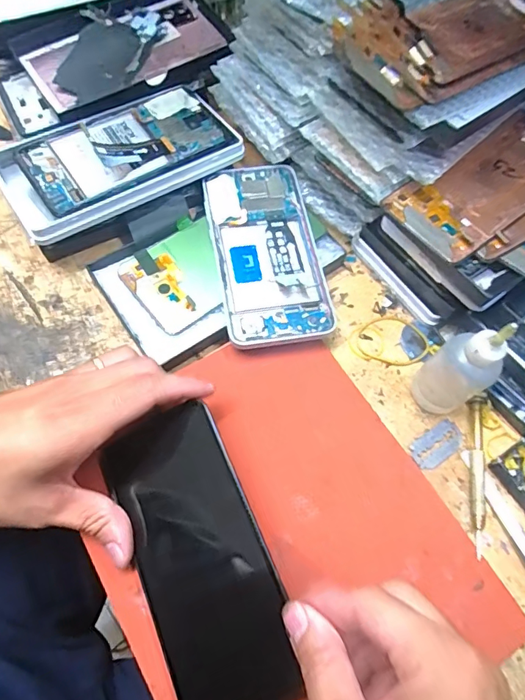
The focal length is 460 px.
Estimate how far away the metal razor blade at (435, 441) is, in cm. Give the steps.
Edges: (414, 461), (458, 428)
Actual size parallel to the image plane ≈ 3.8 cm
Size in pixels = √((458 - 414)² + (461 - 428)²) = 55 px
Depth = focal length · actual size / size in pixels = 460 · 3.8 / 55 = 31.8 cm
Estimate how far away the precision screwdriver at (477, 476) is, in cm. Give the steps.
Edges: (479, 395), (478, 559)
Actual size parallel to the image plane ≈ 11.1 cm
Size in pixels = √((479 - 478)² + (559 - 395)²) = 164 px
Depth = focal length · actual size / size in pixels = 460 · 11.1 / 164 = 31.1 cm
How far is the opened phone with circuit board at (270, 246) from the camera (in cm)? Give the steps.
Edges: (250, 167), (282, 344)
Actual size parallel to the image plane ≈ 13.9 cm
Size in pixels = √((282 - 250)² + (344 - 167)²) = 180 px
Depth = focal length · actual size / size in pixels = 460 · 13.9 / 180 = 35.5 cm
